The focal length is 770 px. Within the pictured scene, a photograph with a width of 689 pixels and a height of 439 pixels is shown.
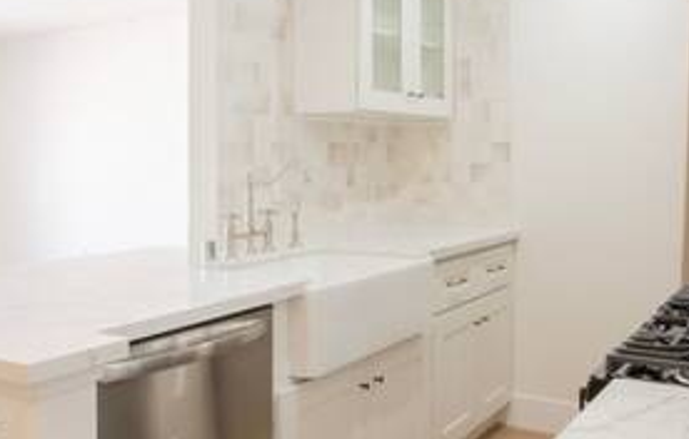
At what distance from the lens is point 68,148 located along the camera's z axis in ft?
24.5

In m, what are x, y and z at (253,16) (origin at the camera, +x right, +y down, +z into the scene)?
(-0.34, -0.78, 2.91)

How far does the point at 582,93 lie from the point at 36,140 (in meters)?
5.94

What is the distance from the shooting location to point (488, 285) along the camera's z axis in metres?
3.35

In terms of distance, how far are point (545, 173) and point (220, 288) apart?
1830 millimetres

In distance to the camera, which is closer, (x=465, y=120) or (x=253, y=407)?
(x=253, y=407)

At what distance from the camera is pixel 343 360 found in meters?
2.40

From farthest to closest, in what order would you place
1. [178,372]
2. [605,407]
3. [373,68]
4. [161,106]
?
[161,106]
[373,68]
[178,372]
[605,407]

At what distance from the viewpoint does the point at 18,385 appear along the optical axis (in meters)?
1.55

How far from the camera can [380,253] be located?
290cm

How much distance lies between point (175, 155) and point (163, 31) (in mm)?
1100

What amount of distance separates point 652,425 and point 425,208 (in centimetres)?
275

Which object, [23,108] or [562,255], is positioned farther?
[23,108]

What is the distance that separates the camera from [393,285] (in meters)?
2.60

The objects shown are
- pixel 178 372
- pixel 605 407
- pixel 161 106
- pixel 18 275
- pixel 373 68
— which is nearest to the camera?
pixel 605 407

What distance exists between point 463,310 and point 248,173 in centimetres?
103

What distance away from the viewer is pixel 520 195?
355 cm

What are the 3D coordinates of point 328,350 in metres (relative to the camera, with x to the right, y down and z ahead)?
(-0.04, 0.37, 2.33)

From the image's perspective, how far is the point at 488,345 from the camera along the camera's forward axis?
3386 mm

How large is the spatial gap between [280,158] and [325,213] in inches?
16.5

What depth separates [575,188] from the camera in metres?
3.40

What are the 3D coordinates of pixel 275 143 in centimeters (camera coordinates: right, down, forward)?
(-26, -31, 306)

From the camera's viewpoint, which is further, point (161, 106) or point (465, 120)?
point (161, 106)
